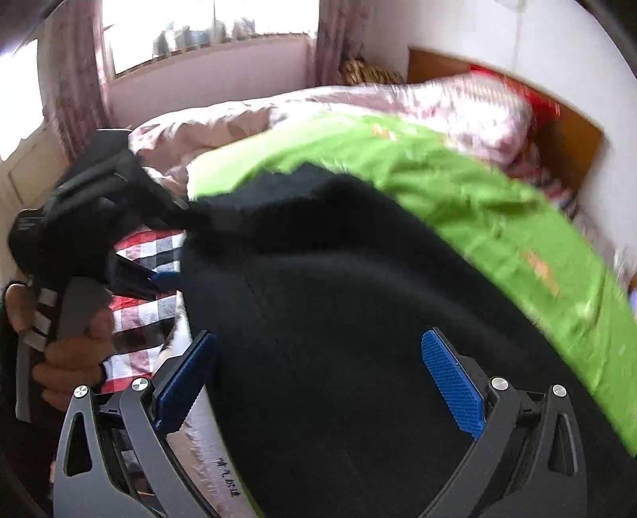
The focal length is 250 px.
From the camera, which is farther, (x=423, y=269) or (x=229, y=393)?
(x=423, y=269)

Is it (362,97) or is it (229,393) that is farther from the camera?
(362,97)

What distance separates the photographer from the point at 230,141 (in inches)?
21.74

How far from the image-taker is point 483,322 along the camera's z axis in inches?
5.43

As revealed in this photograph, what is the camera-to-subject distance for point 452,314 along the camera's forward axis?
5.56 inches

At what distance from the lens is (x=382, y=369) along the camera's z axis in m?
0.12

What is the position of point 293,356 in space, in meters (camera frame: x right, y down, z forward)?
(-0.014, 0.050, 0.127)

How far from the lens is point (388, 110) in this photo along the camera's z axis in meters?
0.97

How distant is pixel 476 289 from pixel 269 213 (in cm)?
16.5

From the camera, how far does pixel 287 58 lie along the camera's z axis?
138.0cm

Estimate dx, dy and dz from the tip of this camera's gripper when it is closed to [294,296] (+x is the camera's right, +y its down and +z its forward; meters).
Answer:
(-0.017, -0.016, 0.020)

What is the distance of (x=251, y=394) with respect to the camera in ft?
0.37

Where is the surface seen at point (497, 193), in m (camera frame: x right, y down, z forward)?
(0.245, -0.098, 0.266)

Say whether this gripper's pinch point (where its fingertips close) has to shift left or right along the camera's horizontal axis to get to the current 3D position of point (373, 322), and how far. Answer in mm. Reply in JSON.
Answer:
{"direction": "right", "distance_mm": 30}

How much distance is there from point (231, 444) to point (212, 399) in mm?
27

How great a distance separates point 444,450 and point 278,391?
98mm

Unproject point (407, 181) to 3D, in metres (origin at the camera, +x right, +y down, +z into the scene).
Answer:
(0.096, -0.090, 0.249)

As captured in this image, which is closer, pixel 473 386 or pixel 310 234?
pixel 473 386

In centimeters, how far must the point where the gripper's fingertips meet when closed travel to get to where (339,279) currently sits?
3.9

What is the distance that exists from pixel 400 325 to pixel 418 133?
0.36 meters

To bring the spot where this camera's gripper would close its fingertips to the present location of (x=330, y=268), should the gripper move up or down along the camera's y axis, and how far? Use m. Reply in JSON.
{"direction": "up", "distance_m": 0.033}

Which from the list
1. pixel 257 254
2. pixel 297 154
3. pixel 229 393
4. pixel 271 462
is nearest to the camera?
pixel 271 462

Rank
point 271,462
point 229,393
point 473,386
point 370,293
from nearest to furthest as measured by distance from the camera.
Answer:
point 473,386 → point 271,462 → point 229,393 → point 370,293

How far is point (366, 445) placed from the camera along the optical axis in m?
0.10

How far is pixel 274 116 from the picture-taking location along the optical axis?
566 millimetres

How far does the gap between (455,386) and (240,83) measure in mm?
2012

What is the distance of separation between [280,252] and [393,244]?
83 millimetres
